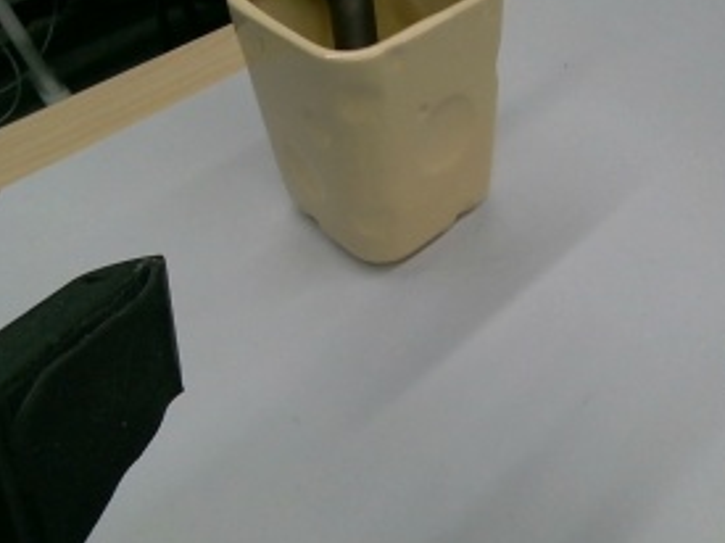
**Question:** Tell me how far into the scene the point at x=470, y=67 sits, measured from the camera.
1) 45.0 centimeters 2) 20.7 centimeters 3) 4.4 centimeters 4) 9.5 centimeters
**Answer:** 2)

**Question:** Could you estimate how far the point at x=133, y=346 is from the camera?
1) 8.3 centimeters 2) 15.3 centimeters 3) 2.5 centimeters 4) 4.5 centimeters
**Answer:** 1)

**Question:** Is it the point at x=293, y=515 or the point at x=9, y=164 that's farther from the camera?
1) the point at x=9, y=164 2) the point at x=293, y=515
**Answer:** 1)

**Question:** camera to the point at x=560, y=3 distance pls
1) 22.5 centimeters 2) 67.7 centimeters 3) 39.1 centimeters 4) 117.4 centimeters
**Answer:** 3)

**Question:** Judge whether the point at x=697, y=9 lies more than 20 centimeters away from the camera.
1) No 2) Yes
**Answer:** 2)

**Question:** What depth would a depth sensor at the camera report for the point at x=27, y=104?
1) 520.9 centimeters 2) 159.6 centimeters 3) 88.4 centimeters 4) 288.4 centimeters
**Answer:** 2)

